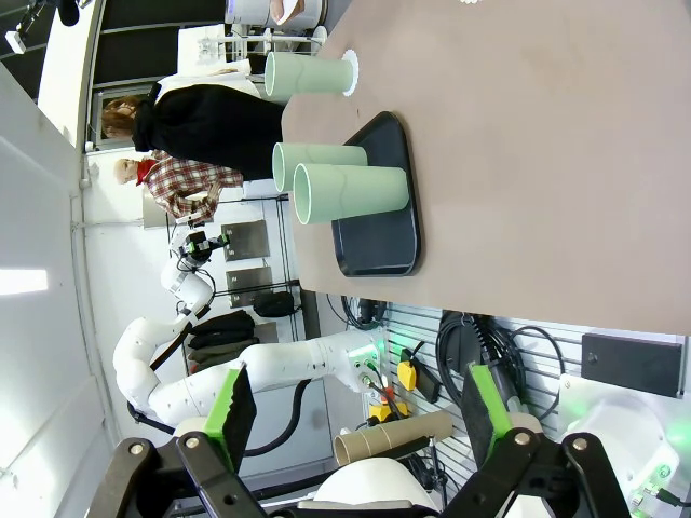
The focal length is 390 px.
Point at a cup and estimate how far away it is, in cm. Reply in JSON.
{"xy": [329, 193], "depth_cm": 51.3}
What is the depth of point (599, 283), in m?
0.296
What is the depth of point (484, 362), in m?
0.657
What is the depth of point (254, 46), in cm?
298.6
